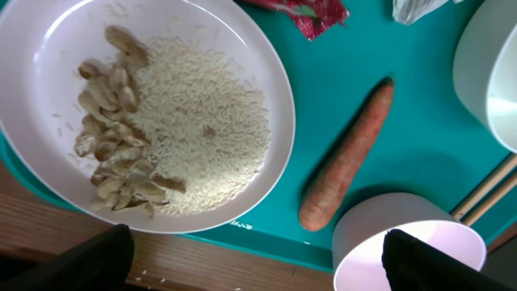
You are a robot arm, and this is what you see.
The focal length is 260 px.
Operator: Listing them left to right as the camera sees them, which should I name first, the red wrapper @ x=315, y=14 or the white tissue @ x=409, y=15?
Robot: the red wrapper
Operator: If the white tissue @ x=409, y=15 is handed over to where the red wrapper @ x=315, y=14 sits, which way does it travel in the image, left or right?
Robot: left
